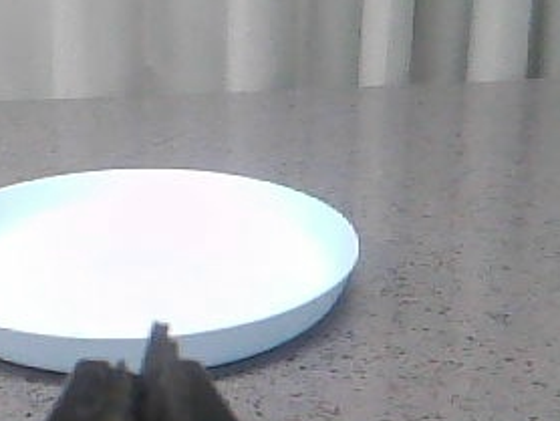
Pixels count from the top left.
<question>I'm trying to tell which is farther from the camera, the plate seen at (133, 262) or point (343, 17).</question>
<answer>Point (343, 17)</answer>
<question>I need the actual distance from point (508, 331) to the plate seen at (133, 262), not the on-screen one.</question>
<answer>15.6cm</answer>
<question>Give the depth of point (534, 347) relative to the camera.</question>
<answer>36.6cm</answer>
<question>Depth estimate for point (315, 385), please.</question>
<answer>33.5cm</answer>
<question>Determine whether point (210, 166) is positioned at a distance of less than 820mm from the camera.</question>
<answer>Yes</answer>
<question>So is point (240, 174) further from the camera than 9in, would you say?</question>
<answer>Yes</answer>
